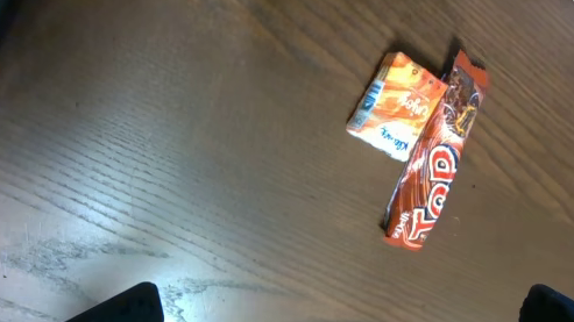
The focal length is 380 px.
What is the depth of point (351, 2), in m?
0.294
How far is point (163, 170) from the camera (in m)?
0.281
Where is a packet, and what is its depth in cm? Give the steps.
Location: (423, 187)
Edges: (399, 245), (472, 67)
Size in the image = sqrt((472 - 399)^2 + (245 - 67)^2) = 192 px
Real size: about 16.7 cm
Depth = focal length * real size / size in the image = 380 * 16.7 / 192 = 33.1 cm
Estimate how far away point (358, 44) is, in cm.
30.4
